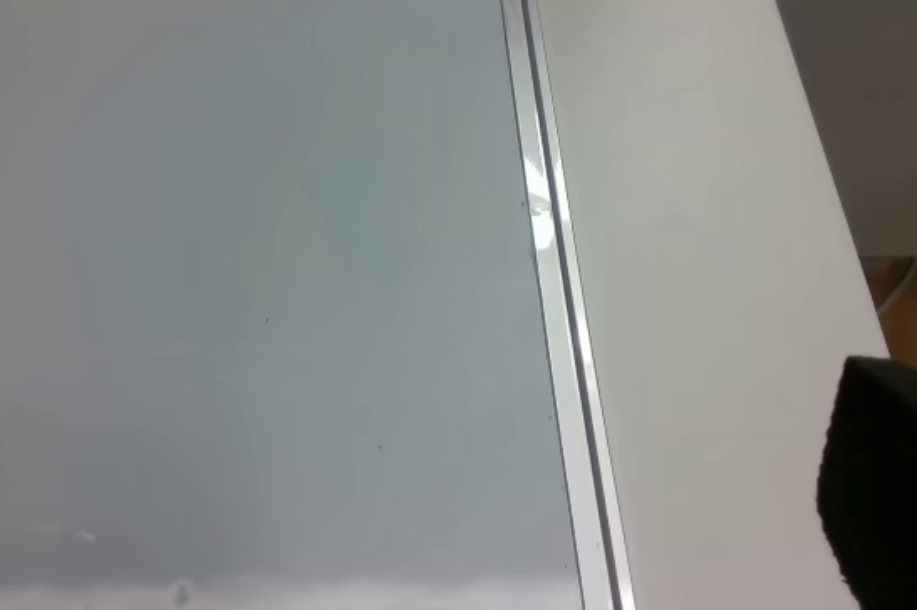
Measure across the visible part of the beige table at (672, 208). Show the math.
Real size ≈ 12.0 cm
Endpoints: (571, 225), (833, 183)
Apparent size = √((833 − 571)² + (225 − 183)²) = 265 px
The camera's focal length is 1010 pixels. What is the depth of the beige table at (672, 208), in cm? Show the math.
Distance from the camera = focal length × real size / apparent size = 1010 × 12.0 / 265 = 45.7 cm
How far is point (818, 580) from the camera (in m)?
0.335
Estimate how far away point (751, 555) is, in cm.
33.9
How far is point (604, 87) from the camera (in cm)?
47.4
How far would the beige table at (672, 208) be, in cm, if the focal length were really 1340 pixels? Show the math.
Distance from the camera = focal length × real size / apparent size = 1340 × 12.0 / 265 = 60.7 cm
